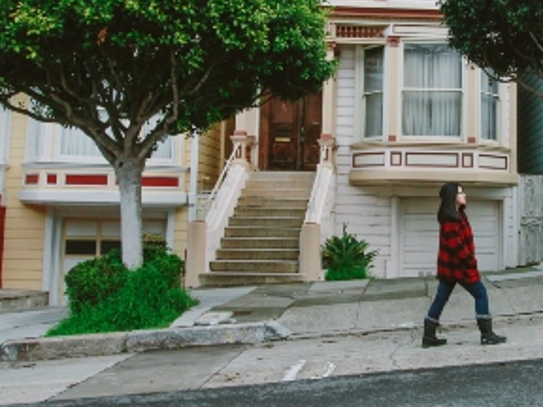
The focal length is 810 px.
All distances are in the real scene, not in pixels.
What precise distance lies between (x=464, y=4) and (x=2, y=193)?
10290 millimetres

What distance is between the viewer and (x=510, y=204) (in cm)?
1665

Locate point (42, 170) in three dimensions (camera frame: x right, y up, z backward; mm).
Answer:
(-4318, 663, -16813)

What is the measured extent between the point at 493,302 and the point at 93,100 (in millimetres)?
5693

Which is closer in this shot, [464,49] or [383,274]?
[464,49]

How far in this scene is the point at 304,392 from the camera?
6393 millimetres

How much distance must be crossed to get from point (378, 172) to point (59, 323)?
7.23 metres

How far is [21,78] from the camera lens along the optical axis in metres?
10.4

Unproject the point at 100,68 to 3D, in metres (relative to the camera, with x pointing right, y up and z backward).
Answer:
(-2.03, 1.66, -10.41)

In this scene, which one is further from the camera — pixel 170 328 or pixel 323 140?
pixel 323 140

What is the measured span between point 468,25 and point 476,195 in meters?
6.24

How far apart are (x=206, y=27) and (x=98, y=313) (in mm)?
3549

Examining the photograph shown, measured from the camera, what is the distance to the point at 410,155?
1596 cm

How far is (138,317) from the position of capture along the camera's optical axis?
9.99 metres

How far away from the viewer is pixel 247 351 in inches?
347

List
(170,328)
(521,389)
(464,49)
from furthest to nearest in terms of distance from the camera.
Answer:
(464,49), (170,328), (521,389)

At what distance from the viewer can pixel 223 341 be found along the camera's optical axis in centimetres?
933

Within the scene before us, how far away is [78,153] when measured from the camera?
1694 cm

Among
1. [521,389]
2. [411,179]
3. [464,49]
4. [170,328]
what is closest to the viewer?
[521,389]

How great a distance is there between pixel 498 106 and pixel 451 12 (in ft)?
19.3

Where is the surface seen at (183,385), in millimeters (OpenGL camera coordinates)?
(-715, -1557, -7295)

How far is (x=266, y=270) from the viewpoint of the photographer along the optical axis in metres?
14.7

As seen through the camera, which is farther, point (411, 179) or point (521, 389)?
point (411, 179)
